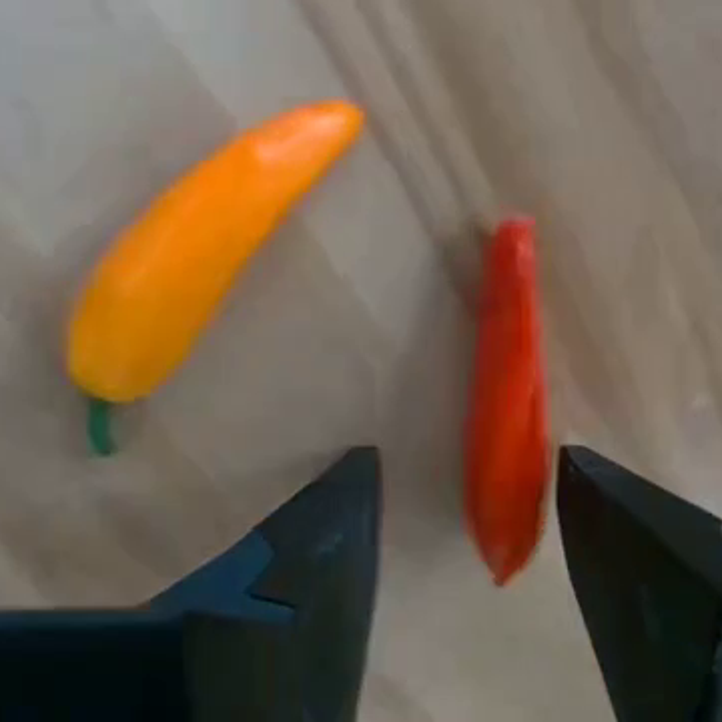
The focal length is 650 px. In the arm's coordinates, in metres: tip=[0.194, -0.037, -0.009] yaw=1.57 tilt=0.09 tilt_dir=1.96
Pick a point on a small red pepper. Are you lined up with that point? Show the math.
Small red pepper: pixel (506, 392)
Where the gripper would land: (481, 473)
Error right in the image ≈ 0.002 m
Error up in the image ≈ 0.017 m
Image right, in the arm's axes = (cos(yaw), sin(yaw)) = (cos(1.57), sin(1.57)) = (0.001, 1.000)
Image up, in the arm's axes = (-sin(yaw), cos(yaw)) = (-1.000, 0.001)
Move = error right × image right + error up × image up = 0.002 × (0.001, 1.000) + 0.017 × (-1.000, 0.001) = (-0.017, 0.002) m
Goal = tip + move = (0.194, -0.037) + (-0.017, 0.002) = (0.177, -0.035) m
Distance to move = √((-0.017)² + 0.002²) = 0.017 m
Lined up (within 0.02 m)? 0.017 < 0.02, so yes
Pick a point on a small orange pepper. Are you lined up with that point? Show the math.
Small orange pepper: pixel (203, 247)
Where the gripper would land: (481, 473)
Error right in the image ≈ -0.041 m
Error up in the image ≈ 0.039 m
Image right, in the arm's axes = (cos(yaw), sin(yaw)) = (cos(1.57), sin(1.57)) = (0.001, 1.000)
Image up, in the arm's axes = (-sin(yaw), cos(yaw)) = (-1.000, 0.001)
Move = error right × image right + error up × image up = -0.041 × (0.001, 1.000) + 0.039 × (-1.000, 0.001) = (-0.039, -0.041) m
Goal = tip + move = (0.194, -0.037) + (-0.039, -0.041) = (0.155, -0.078) m
Distance to move = √((-0.039)² + (-0.041)²) = 0.057 m
Lined up (within 0.02 m)? 0.057 ≥ 0.02, so no
